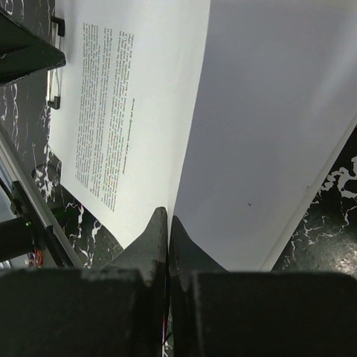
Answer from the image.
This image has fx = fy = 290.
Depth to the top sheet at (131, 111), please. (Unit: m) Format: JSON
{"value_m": 0.240}
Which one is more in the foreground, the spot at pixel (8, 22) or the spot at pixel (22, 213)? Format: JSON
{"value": "spot at pixel (8, 22)"}
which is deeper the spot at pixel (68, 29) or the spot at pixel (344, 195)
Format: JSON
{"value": "spot at pixel (68, 29)"}
